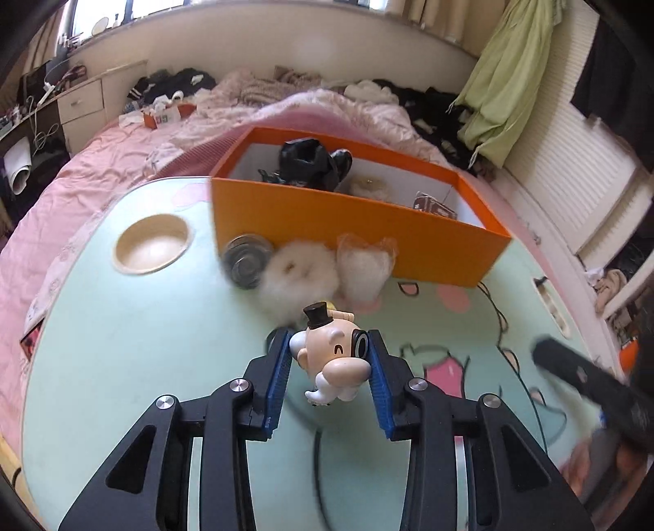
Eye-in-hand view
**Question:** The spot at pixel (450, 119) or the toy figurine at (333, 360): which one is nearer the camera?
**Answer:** toy figurine at (333, 360)

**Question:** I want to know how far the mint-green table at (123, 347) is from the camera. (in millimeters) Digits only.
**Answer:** 114

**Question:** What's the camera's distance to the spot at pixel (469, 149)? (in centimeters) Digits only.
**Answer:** 87.8

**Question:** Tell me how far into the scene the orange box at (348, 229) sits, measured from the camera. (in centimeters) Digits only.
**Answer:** 16.1

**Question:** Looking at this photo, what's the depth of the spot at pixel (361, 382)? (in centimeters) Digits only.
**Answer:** 9.6

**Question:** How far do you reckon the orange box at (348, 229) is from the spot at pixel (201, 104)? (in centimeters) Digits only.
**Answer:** 102.4

